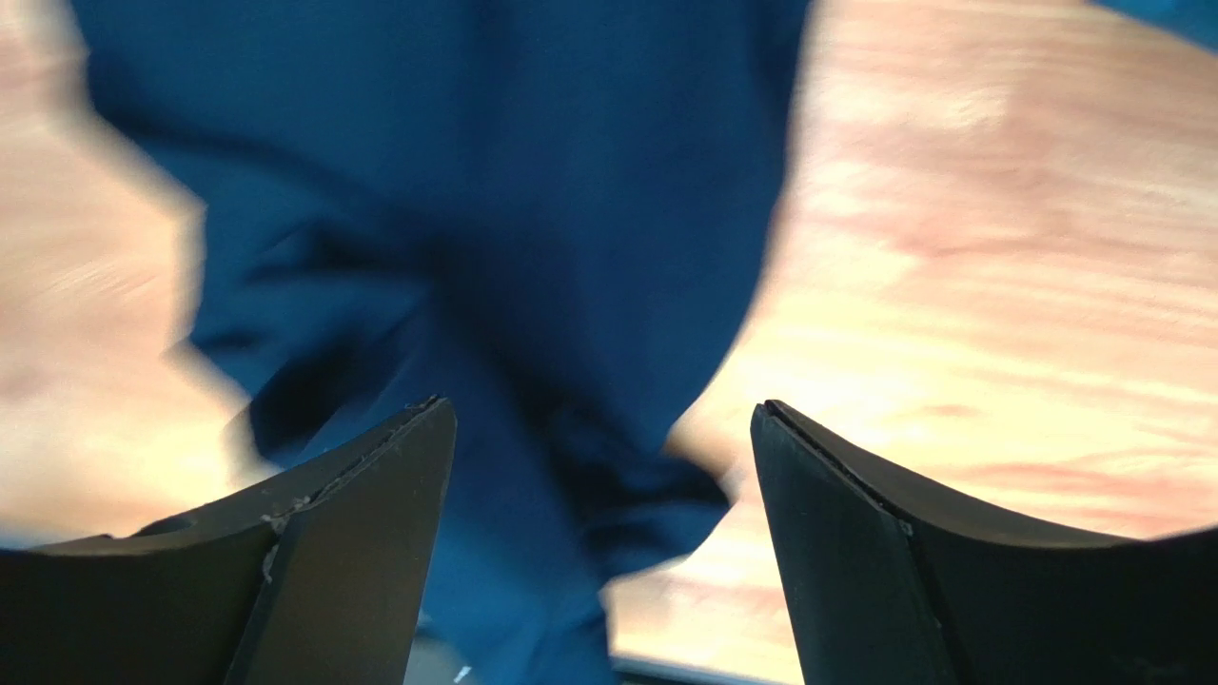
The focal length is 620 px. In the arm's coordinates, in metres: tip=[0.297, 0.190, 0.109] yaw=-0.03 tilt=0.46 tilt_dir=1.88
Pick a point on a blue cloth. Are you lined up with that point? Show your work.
Blue cloth: at (480, 169)
Spot straight below the gripper: (639, 283)
Error right in the image ≈ -0.056 m
Error up in the image ≈ 0.041 m
Image right, in the arm's axes = (cos(yaw), sin(yaw)) = (cos(-0.03), sin(-0.03)) = (1.000, -0.030)
Image up, in the arm's axes = (-sin(yaw), cos(yaw)) = (0.030, 1.000)
Move = error right · image right + error up · image up = -0.056 · (1.000, -0.030) + 0.041 · (0.030, 1.000) = (-0.055, 0.043) m
Target = tip + move = (0.297, 0.190) + (-0.055, 0.043) = (0.242, 0.233) m
Length of the move = √((-0.055)² + 0.043²) = 0.070 m
Lined up (within 0.02 m)? 0.070 ≥ 0.02, so no
